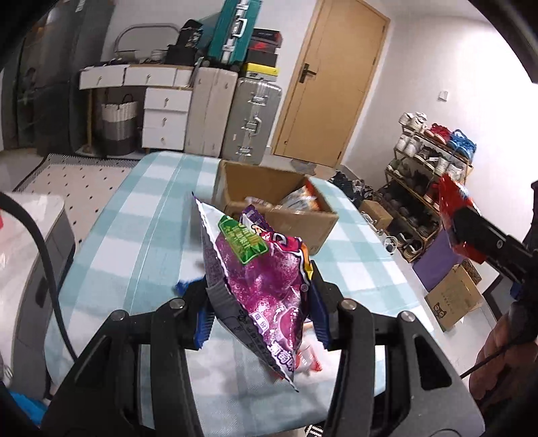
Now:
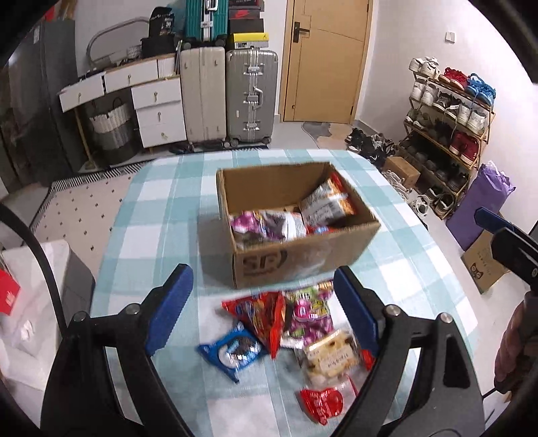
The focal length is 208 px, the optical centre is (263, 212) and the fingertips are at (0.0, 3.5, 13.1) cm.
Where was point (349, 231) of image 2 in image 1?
[313, 214]
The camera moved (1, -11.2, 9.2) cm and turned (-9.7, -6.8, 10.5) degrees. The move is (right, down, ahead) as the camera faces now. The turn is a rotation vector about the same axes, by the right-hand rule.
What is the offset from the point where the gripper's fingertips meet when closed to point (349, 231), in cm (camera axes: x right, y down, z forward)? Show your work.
Same point in image 1: (313, 214)
Lens distortion: small
Corrected for the turn = (313, 214) rotated by (9.7, 6.8, -10.5) degrees = (337, 166)
Disparity in y = 166 - 231 = -65 px
Pixels from centre = 166 - 212 = -46 px
Depth = (focal length * move down - pixels from centre * move ahead) / disparity = (208 * (-11.2) - (-46) * 9.2) / (-65) = (-2329.6 - (-423.2)) / (-65) = -1906.4 / (-65) = 29.3 cm
Right of the camera ~ 12.9 cm
Down from the camera ~ 2.9 cm
From the fingertips = (right, down, depth) - fingertips = (12.9, 2.9, 29.3) - (0.0, 3.5, 13.1) = (12.9, -0.6, 16.2) cm
Would the fingertips close on that exact spot? no
